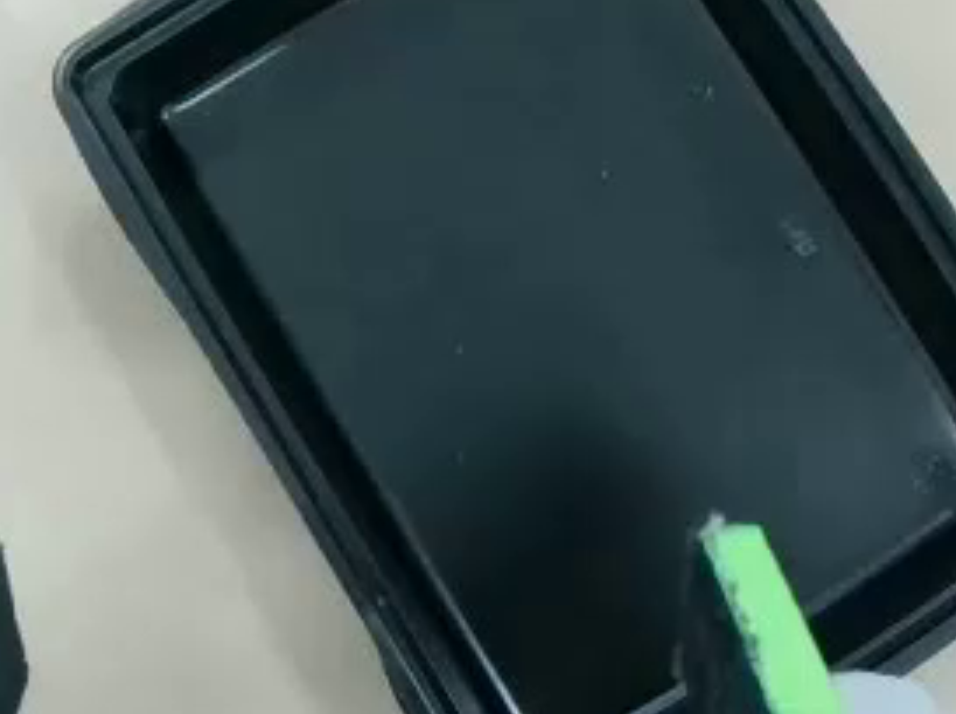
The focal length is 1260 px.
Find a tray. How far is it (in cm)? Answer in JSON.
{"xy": [555, 253], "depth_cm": 26.1}
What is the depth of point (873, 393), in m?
0.247
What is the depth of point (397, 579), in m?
0.238
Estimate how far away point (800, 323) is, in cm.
25.1
